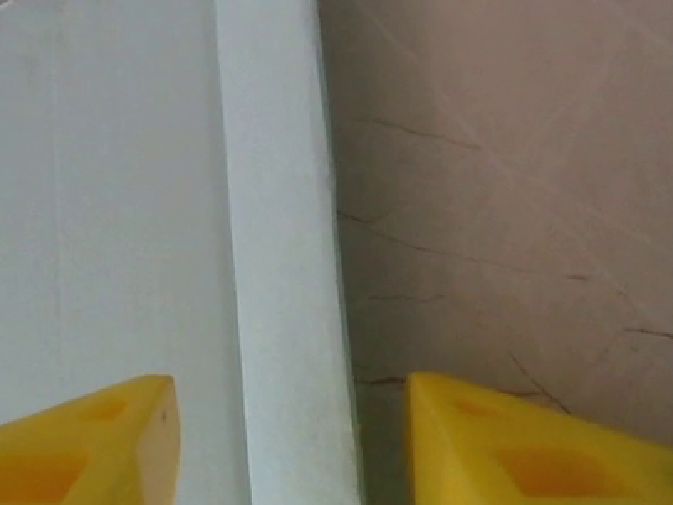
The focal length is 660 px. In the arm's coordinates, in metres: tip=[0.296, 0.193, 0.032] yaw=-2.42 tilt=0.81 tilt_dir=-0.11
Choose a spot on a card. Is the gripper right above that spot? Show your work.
Card: at (86, 208)
Spot straight below the gripper: (362, 380)
Offset right in the image: about -0.073 m
Offset up in the image: about 0.031 m
Image right, in the arm's axes = (cos(yaw), sin(yaw)) = (cos(-2.42), sin(-2.42)) = (-0.751, -0.661)
Image up, in the arm's axes = (-sin(yaw), cos(yaw)) = (0.661, -0.751)
Move = offset right * image right + offset up * image up = -0.073 * (-0.751, -0.661) + 0.031 * (0.661, -0.751) = (0.075, 0.025) m
Goal = tip + move = (0.296, 0.193) + (0.075, 0.025) = (0.371, 0.218) m
Length of the move = sqrt(0.075^2 + 0.025^2) = 0.079 m
Lined up (within 0.02 m)? 0.079 >= 0.02, so no
